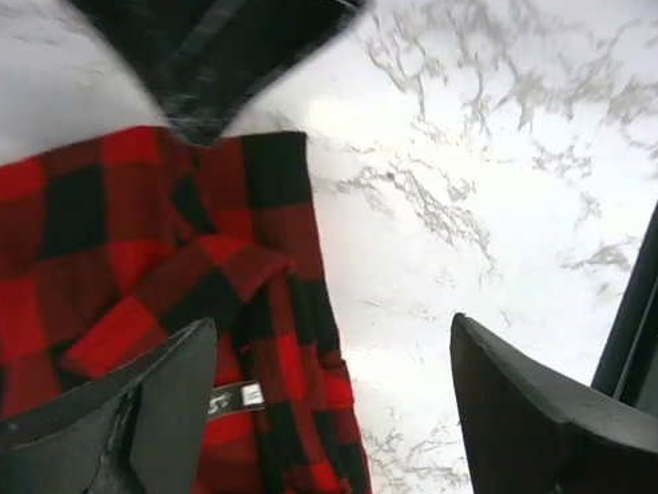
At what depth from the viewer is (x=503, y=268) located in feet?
1.076

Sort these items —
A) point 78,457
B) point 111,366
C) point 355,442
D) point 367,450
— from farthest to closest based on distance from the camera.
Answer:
point 367,450, point 355,442, point 111,366, point 78,457

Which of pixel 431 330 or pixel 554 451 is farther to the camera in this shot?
pixel 431 330

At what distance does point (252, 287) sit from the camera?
24.3 cm

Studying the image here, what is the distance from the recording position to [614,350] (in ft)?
1.153

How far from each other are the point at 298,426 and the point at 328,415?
17 millimetres

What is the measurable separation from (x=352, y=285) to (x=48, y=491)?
252 mm

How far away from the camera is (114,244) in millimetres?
245

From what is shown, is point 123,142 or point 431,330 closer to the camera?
point 123,142

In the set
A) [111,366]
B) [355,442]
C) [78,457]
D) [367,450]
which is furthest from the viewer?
[367,450]

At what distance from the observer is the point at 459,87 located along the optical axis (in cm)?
30.8

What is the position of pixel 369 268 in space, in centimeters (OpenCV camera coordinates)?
(2.4, 1.3, 31.2)

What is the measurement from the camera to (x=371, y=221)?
30.9cm

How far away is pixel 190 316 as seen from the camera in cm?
24.3

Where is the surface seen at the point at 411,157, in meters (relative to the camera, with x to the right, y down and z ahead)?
(0.048, -0.052, 0.308)

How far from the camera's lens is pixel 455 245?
320 millimetres

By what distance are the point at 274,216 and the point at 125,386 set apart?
0.181m

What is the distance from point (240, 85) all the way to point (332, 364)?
176 millimetres

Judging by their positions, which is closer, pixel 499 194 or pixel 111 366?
pixel 111 366

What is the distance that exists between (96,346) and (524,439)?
209 mm

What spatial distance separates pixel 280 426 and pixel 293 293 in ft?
0.236

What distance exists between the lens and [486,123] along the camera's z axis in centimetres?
31.4

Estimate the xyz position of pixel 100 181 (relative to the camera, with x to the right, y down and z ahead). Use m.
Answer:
(-0.105, -0.030, 0.243)
